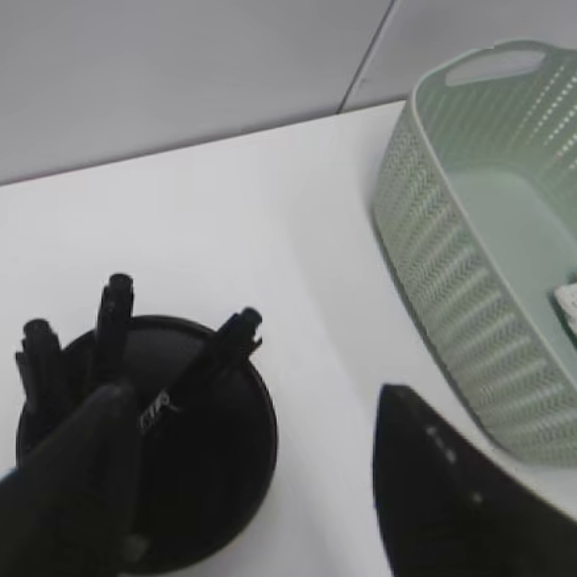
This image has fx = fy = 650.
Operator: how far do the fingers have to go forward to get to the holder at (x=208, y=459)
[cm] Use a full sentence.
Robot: Looking down the gripper's axis, the fingertips are behind the holder at (x=208, y=459) by 9.1 cm.
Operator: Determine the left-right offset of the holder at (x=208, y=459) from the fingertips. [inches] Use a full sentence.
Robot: Relative to the jaws, the side-to-side position of the holder at (x=208, y=459) is 0.6 in to the left.
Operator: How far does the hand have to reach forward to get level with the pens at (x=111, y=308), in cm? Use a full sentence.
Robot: To be level with the pens at (x=111, y=308), the gripper must still advance 8.9 cm.
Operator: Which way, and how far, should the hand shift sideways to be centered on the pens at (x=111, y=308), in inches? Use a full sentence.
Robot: The lateral shift required before the jaws line up with the pens at (x=111, y=308) is 1.8 in to the left.
